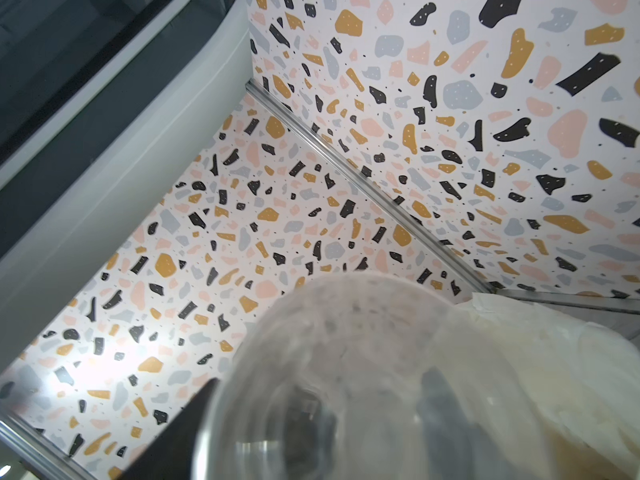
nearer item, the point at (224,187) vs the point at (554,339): the point at (554,339)
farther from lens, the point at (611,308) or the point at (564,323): the point at (611,308)
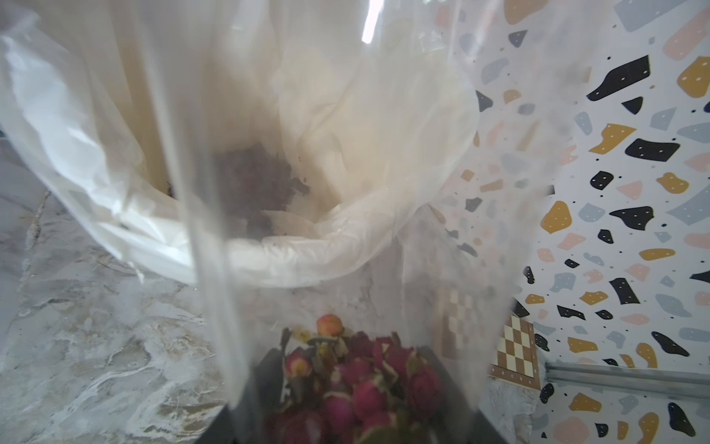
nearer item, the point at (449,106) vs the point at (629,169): the point at (449,106)
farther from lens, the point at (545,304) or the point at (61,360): the point at (545,304)
